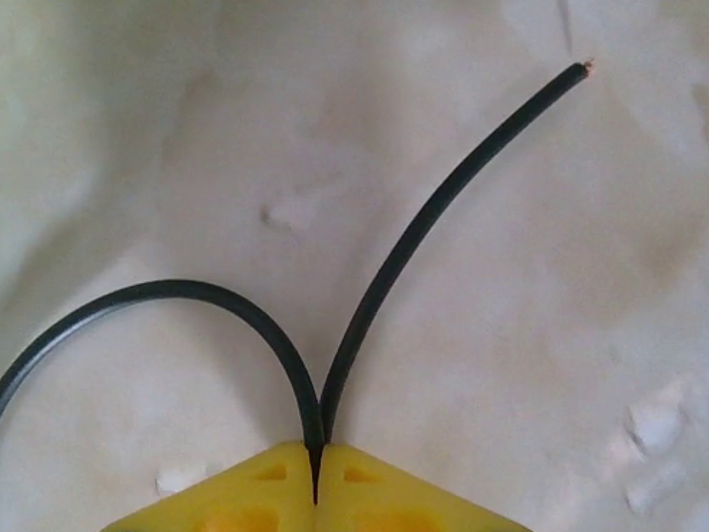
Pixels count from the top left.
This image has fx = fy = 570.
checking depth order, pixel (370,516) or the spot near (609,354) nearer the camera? Pixel (370,516)
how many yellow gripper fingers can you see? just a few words two yellow fingers
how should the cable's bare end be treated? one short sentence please keep the exposed copper strands from touching anything, and make sure the cable isn't live before handling it.
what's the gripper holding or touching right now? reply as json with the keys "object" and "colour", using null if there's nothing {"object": "cable", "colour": "black"}
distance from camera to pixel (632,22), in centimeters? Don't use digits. Eleven centimetres
